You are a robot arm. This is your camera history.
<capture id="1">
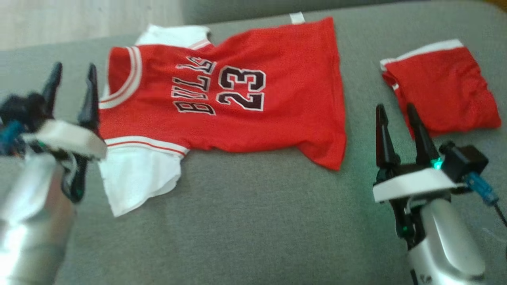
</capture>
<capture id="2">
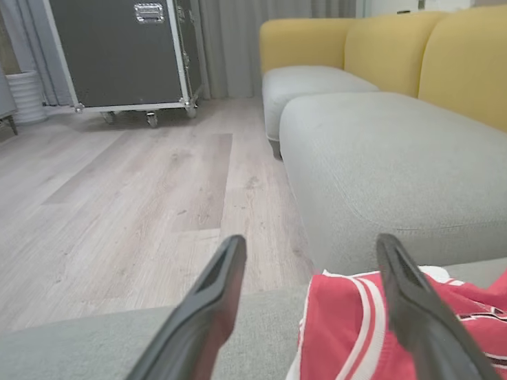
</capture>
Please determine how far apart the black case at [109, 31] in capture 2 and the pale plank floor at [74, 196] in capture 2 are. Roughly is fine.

120 cm

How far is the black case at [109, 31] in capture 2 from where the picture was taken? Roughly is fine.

221 cm

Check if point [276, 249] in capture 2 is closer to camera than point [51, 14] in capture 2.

yes

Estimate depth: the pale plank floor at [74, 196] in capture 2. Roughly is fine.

150 cm

